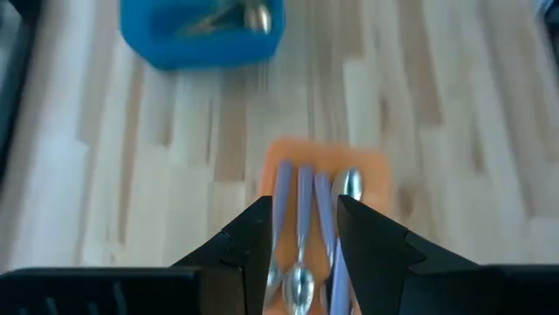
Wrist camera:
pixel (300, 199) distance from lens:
13.2 in
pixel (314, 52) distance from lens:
15.3 in
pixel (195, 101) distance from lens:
14.2 in
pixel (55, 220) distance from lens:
12.4 in
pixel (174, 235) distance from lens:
12.6 in
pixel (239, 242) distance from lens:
2.7 in
